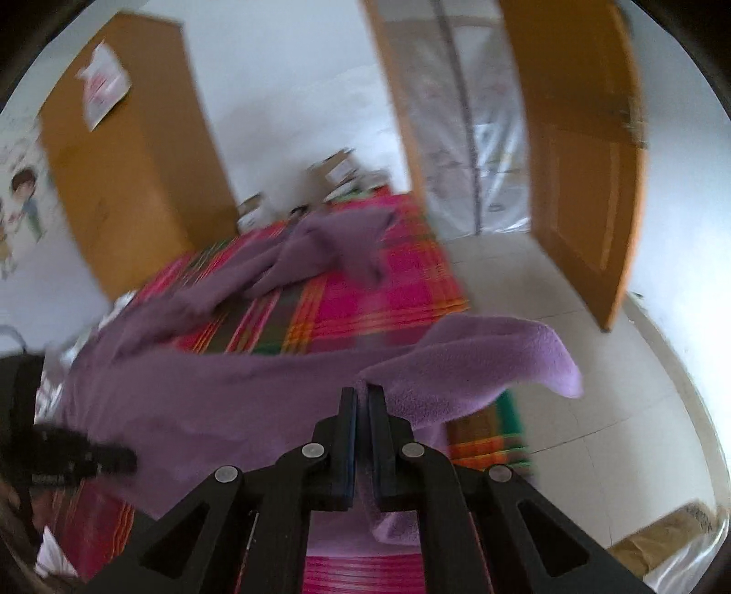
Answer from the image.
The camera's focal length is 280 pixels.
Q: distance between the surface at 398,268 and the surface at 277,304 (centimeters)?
approximately 16 cm
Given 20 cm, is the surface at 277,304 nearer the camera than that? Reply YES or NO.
NO
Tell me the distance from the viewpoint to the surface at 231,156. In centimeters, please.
approximately 123 cm
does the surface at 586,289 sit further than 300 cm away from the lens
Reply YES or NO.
NO
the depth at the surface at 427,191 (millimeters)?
approximately 1615 mm
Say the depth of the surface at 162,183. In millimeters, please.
approximately 812 mm
